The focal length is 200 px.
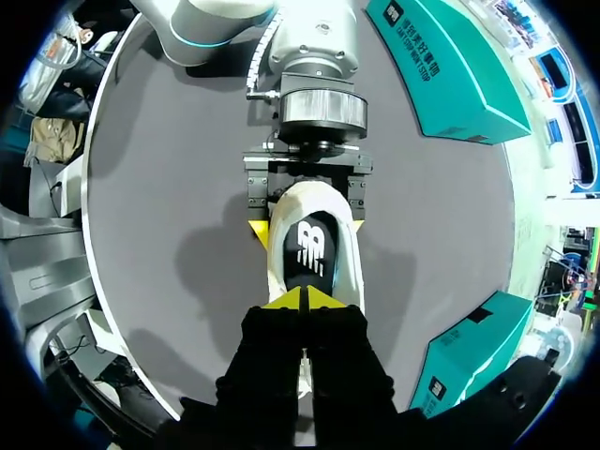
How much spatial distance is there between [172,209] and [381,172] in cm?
29.4

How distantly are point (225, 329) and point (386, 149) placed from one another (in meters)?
0.353

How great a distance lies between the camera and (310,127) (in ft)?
0.396

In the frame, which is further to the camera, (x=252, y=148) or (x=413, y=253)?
(x=413, y=253)

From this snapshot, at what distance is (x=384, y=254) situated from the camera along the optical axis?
26.6 centimetres

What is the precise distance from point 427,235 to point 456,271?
0.119 m

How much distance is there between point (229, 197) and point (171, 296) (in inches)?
6.83

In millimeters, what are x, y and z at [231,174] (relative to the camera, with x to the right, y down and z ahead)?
(-93, -52, 237)

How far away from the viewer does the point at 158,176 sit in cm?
22.2

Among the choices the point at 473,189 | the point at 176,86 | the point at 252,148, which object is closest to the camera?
the point at 252,148

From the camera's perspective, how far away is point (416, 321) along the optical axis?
0.278 metres

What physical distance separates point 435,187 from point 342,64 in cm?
24.5

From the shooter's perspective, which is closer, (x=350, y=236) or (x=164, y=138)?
(x=350, y=236)

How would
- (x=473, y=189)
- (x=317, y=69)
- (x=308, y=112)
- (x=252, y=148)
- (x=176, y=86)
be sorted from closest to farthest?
1. (x=308, y=112)
2. (x=317, y=69)
3. (x=252, y=148)
4. (x=176, y=86)
5. (x=473, y=189)

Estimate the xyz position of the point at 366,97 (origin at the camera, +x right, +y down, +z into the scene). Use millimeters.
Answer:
(97, -185, 262)

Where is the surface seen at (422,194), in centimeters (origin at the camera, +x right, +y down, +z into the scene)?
(18.7, -3.4, 27.5)

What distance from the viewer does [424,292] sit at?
27.8 cm

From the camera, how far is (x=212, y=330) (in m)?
0.234

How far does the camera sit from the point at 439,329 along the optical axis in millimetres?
288

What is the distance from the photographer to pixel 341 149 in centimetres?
18.3

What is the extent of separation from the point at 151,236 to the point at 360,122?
0.290 metres

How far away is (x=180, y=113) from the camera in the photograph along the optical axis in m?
0.224
